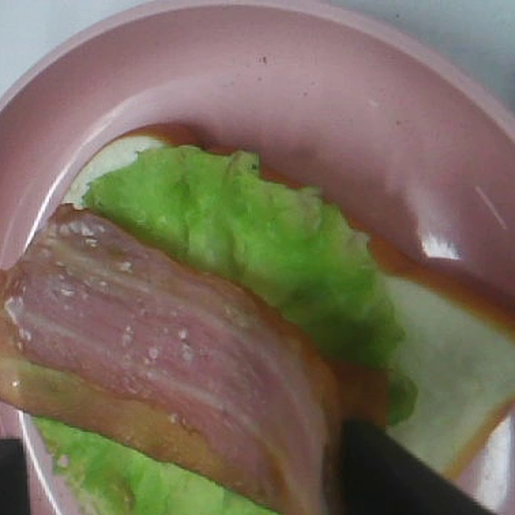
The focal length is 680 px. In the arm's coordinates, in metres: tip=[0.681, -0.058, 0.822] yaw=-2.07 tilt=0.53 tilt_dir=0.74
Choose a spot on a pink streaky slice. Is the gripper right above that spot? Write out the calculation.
Pink streaky slice: pixel (169, 361)
Spot straight below the gripper: (305, 360)
Gap right in the image ≈ -0.027 m
Gap up in the image ≈ 0.004 m
Image right, in the arm's axes = (cos(yaw), sin(yaw)) = (cos(-2.07), sin(-2.07)) = (-0.479, -0.878)
Image up, in the arm's axes = (-sin(yaw), cos(yaw)) = (0.878, -0.479)
Move = gap right × image right + gap up × image up = -0.027 × (-0.479, -0.878) + 0.004 × (0.878, -0.479) = (0.016, 0.022) m
Target = tip + move = (0.681, -0.058) + (0.016, 0.022) = (0.697, -0.036) m
Distance to move = √(0.016² + 0.022²) = 0.027 m
Lined up (within 0.02 m)? 0.027 ≥ 0.02, so no
